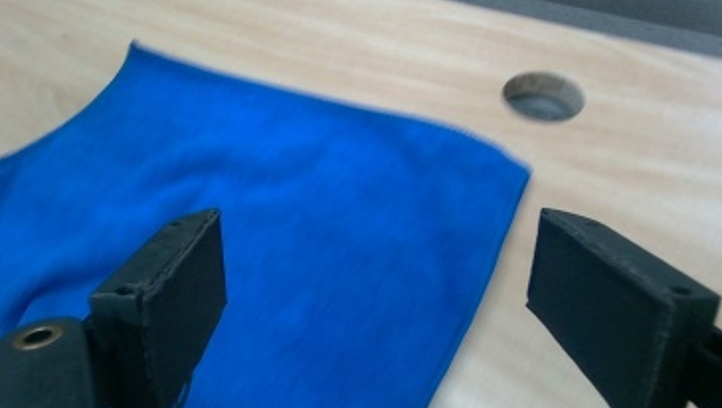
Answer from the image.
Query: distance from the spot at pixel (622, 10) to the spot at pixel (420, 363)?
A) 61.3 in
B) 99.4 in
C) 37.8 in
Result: A)
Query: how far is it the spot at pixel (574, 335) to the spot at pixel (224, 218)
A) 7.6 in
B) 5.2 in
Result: A)
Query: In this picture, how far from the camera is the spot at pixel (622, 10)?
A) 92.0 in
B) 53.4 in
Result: B)
